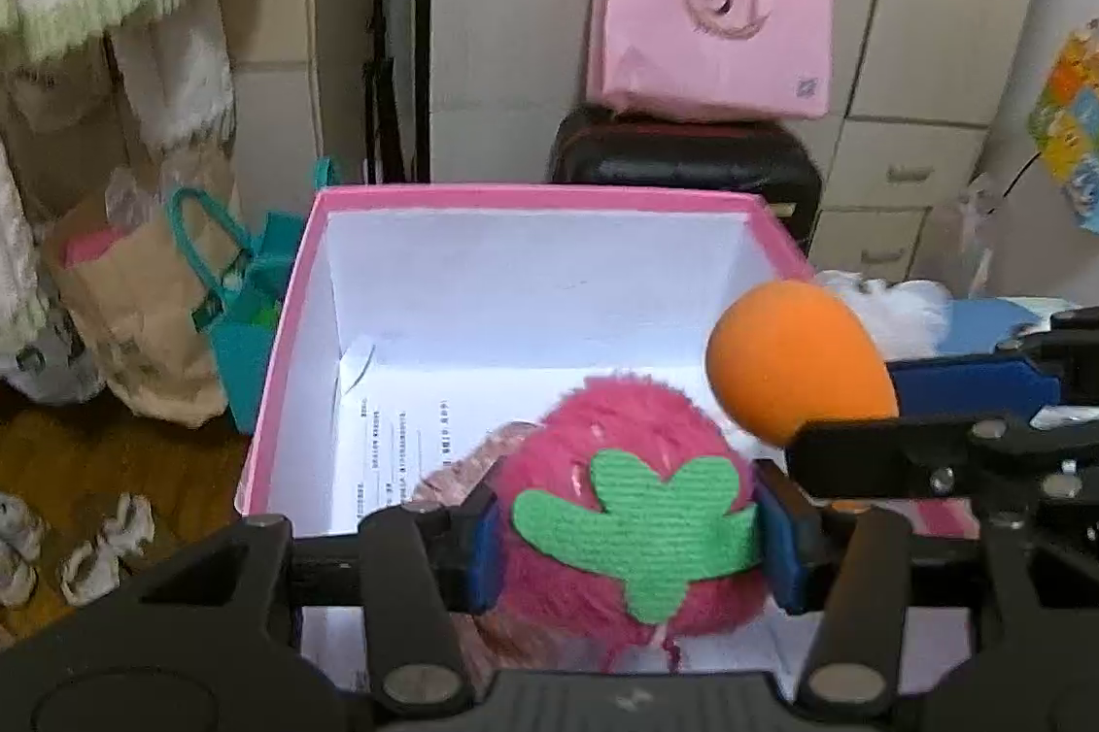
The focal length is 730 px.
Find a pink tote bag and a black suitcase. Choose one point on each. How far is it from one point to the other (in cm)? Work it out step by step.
Pink tote bag: at (710, 18), depth ~ 88.9 cm
Black suitcase: at (759, 159), depth ~ 94.4 cm
Gap in the image plane ~ 19.0 cm
Depth gap = 94.4 - 88.9 = 5.5 cm
Total distance = sqrt(gap in the image plane**2 + depth gap**2) = sqrt(19.0**2 + 5.5**2) = 19.8 cm
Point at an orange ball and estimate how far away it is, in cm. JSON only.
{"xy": [792, 356], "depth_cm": 14.9}
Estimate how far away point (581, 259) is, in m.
0.34
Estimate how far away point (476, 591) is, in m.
0.10
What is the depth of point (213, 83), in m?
0.93
